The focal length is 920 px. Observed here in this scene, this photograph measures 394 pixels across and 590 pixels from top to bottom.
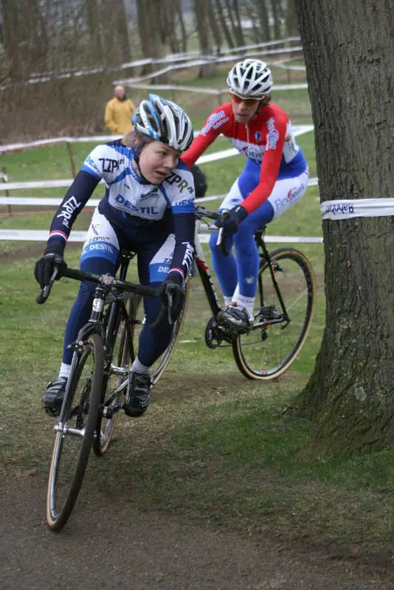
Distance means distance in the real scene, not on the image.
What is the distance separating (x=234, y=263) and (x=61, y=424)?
2.84 metres

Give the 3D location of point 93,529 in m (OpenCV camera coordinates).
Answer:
(-0.49, 1.11, 4.38)

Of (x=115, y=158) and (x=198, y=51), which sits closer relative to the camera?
(x=115, y=158)

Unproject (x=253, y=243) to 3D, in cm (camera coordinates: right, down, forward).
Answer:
(41, -38, 666)

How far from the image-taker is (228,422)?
564 cm

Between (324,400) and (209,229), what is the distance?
1.78 m

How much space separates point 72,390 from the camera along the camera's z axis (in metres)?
4.49

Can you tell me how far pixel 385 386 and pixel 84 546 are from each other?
1.70m

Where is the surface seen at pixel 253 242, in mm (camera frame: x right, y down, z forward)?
(407, -381, 6668)

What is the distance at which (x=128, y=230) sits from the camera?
5.22m

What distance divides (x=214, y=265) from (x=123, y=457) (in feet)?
6.84

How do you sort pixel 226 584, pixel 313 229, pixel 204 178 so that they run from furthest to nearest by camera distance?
pixel 313 229 → pixel 204 178 → pixel 226 584

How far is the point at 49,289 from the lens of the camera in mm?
4414

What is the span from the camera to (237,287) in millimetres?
6785

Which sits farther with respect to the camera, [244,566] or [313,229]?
[313,229]

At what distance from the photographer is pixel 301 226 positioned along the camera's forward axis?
1441 cm

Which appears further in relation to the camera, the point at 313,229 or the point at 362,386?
the point at 313,229

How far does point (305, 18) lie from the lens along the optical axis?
487 cm

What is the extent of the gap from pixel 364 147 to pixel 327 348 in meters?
1.12

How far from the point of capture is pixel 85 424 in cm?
436

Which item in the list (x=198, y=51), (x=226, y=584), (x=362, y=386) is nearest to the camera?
(x=226, y=584)

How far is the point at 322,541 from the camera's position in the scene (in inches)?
163

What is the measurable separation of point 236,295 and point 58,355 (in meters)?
1.72
